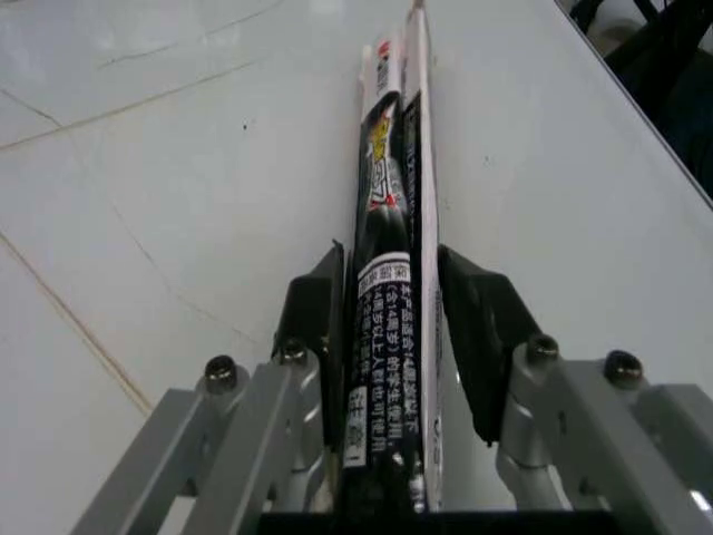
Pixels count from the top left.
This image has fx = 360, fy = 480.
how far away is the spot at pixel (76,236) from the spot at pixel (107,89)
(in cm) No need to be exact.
8
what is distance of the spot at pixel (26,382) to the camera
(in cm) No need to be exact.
13
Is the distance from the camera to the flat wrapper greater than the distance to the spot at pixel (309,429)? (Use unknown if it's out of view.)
yes
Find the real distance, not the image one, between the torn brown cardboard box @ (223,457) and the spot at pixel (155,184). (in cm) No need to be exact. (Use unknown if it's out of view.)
unknown
